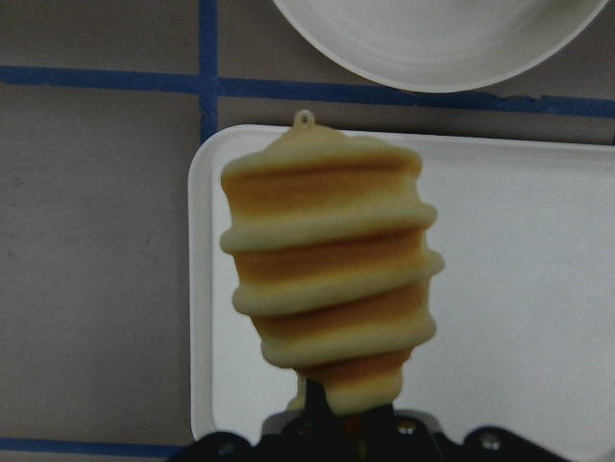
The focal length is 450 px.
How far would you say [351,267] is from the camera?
0.127 metres

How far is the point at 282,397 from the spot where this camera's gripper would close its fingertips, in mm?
148

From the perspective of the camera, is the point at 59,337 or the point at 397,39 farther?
the point at 59,337

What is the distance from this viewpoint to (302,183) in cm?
12.7

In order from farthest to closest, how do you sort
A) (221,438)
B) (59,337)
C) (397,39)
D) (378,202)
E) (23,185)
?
(59,337) > (23,185) > (397,39) > (378,202) > (221,438)

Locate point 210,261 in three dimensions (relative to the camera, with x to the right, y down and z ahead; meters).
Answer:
(-0.060, 0.018, 0.271)

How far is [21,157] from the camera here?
0.842ft

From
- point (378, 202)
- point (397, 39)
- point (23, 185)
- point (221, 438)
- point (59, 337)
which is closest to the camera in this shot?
point (221, 438)

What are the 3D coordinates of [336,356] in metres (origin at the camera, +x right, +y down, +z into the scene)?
(0.008, 0.036, 0.128)

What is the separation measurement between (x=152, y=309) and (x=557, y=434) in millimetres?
281

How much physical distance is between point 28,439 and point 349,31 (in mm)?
332

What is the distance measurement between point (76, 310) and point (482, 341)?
0.257 meters

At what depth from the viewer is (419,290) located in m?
0.134

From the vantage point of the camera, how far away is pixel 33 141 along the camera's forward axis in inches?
10.03

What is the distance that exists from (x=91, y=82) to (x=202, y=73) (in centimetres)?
6.2

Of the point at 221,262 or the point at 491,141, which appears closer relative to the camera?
the point at 491,141

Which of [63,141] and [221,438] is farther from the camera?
[63,141]

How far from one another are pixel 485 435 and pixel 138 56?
242 millimetres

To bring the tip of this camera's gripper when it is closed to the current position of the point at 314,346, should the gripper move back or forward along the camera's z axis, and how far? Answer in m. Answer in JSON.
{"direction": "back", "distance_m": 0.032}

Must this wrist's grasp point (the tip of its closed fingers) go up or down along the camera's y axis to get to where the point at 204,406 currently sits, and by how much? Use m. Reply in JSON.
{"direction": "down", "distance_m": 0.057}

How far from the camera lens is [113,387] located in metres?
0.293

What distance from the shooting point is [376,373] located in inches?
5.19

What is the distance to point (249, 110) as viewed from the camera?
0.828ft

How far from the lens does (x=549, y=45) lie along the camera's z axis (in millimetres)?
224

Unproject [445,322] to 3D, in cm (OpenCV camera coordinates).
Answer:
(8.5, 5.8, 28.1)

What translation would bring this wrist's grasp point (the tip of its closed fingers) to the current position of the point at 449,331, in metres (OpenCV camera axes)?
(0.077, 0.006, 0.123)

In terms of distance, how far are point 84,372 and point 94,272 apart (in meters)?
0.070
